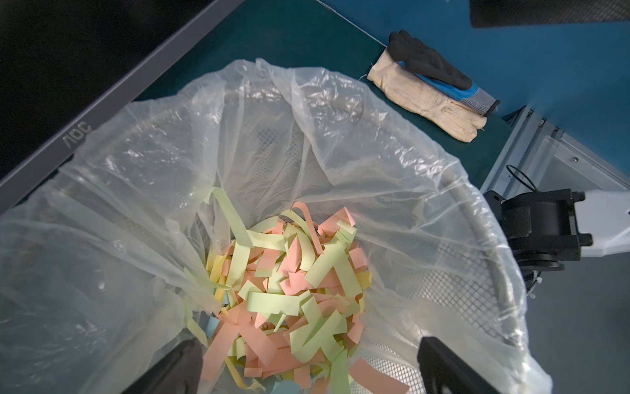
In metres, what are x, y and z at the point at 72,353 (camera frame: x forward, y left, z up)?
(0.093, 0.108, -0.065)

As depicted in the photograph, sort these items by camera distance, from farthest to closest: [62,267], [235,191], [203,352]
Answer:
[203,352] → [235,191] → [62,267]

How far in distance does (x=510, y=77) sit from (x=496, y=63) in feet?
0.13

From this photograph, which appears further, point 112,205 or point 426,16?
point 426,16

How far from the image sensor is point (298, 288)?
0.24 m

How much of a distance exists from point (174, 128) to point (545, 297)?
21.95 inches

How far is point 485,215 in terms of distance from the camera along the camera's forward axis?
4.67 inches

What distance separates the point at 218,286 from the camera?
0.23 meters

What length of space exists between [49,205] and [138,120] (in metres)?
0.05

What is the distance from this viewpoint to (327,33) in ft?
1.66

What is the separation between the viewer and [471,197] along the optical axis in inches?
4.74

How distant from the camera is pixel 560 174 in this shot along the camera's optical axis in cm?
45.5

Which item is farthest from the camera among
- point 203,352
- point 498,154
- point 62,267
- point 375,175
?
point 498,154

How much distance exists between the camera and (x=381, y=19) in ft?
1.79

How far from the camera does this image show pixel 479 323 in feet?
0.39

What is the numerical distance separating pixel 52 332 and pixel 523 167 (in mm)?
637

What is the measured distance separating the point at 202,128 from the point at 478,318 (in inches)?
7.06

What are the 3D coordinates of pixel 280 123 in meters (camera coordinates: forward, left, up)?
(0.143, 0.022, 0.042)

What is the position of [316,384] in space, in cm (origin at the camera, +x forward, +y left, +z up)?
(22.4, -0.2, -18.4)

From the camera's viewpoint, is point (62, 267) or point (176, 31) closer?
point (62, 267)

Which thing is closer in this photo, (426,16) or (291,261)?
(291,261)

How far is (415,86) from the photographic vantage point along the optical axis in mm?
481
